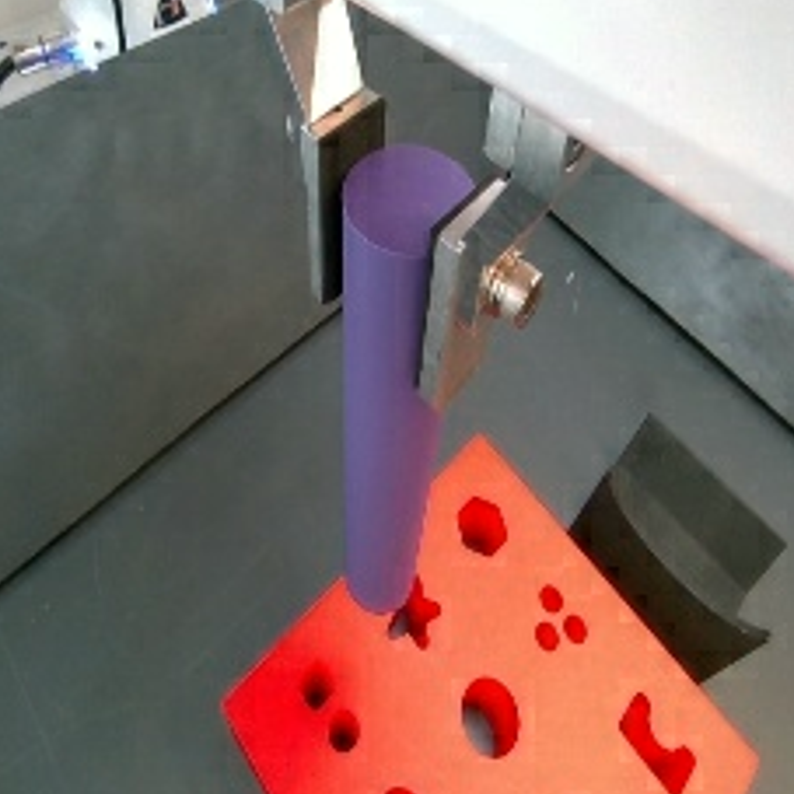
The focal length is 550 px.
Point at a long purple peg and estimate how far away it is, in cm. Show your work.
Pixel: (386, 438)
Endpoints: (407, 145), (407, 596)
Size in the image = 596 − 145 = 451 px
Actual size ≈ 15.3 cm
Depth = focal length × actual size / size in the image = 550 × 15.3 / 451 = 18.7 cm
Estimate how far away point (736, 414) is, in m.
0.499
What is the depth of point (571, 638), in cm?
36.2
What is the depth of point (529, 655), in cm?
34.0
